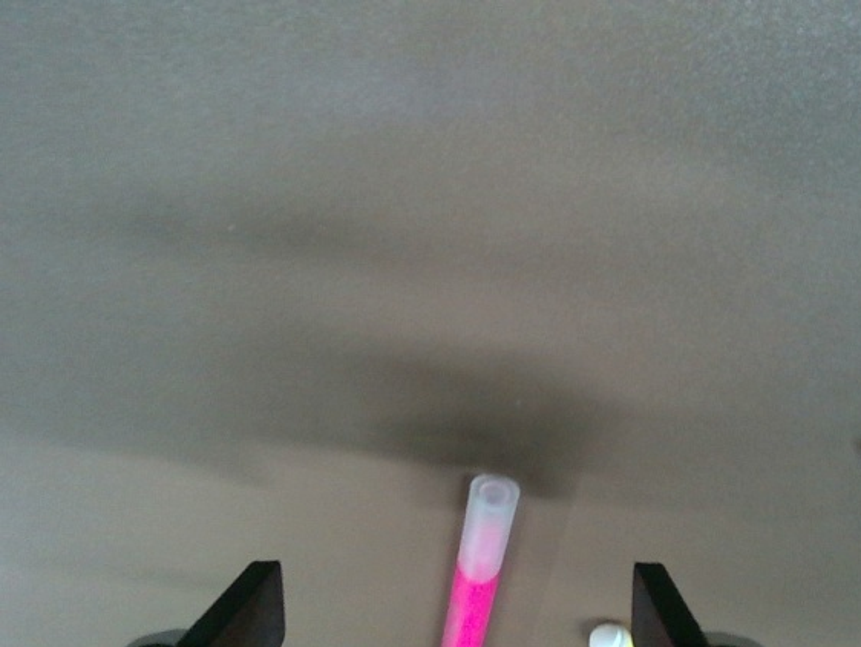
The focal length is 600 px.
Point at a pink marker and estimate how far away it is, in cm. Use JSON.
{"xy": [477, 612], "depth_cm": 21.0}
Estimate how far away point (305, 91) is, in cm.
12.9
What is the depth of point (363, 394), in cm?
17.3
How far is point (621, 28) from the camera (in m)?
0.12
